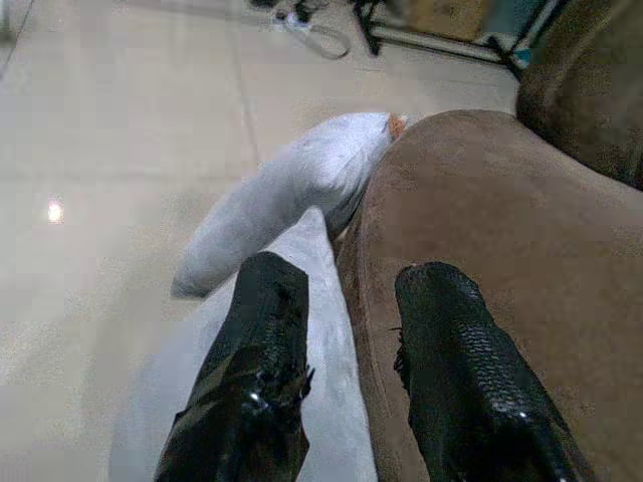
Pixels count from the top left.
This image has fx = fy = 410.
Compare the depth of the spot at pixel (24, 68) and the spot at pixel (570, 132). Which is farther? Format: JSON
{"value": "spot at pixel (24, 68)"}

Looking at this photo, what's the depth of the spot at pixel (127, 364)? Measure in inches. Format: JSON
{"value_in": 23.9}

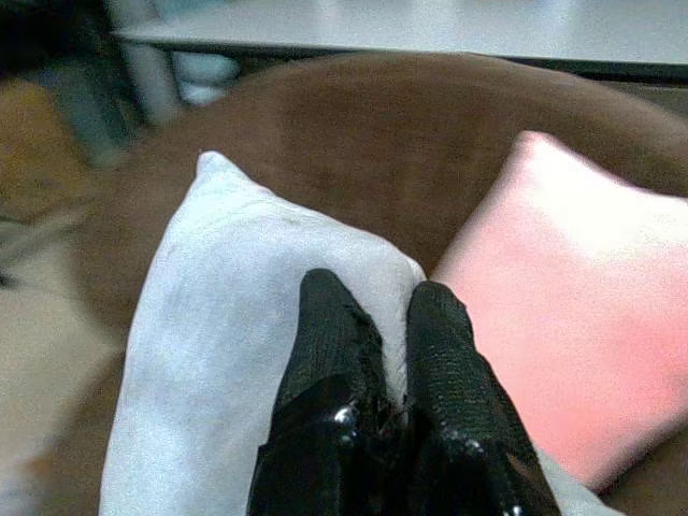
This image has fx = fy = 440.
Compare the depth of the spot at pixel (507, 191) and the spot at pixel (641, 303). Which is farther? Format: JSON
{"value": "spot at pixel (507, 191)"}

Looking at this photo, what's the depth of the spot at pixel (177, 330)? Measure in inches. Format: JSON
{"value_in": 5.1}

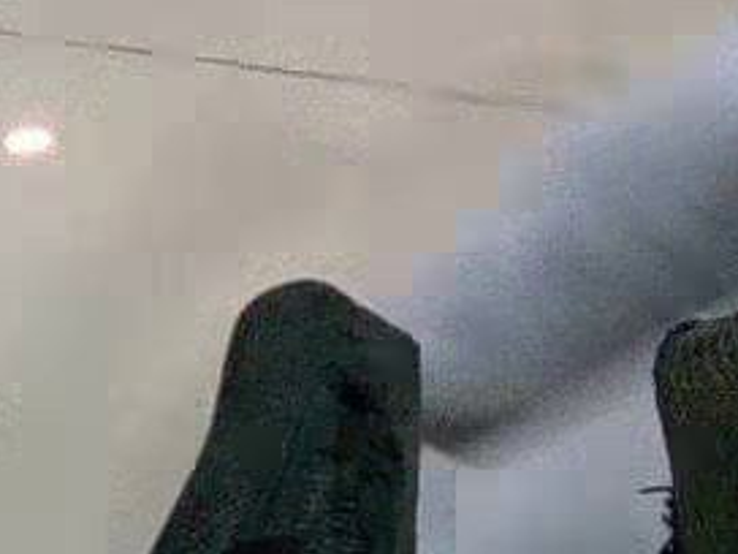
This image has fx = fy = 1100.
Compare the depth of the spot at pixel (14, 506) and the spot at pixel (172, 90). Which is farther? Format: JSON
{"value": "spot at pixel (172, 90)"}

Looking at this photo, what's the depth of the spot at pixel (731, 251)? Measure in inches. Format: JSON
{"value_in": 16.2}

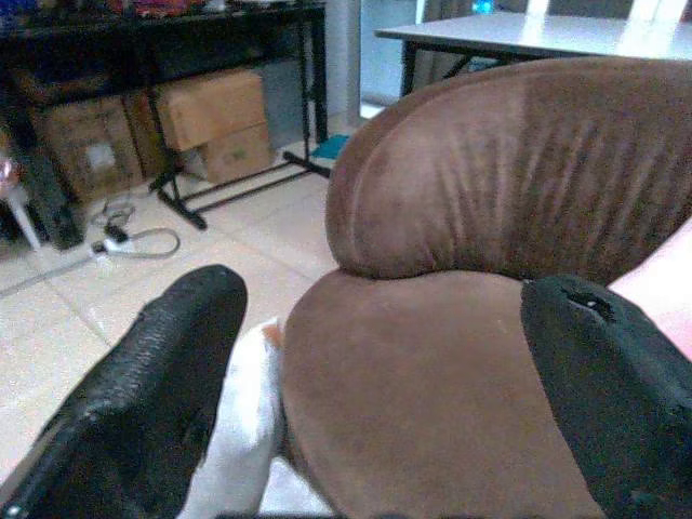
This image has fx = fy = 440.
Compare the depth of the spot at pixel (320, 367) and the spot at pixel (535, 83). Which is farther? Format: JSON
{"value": "spot at pixel (535, 83)"}

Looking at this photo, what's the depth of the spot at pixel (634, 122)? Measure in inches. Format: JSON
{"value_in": 25.9}

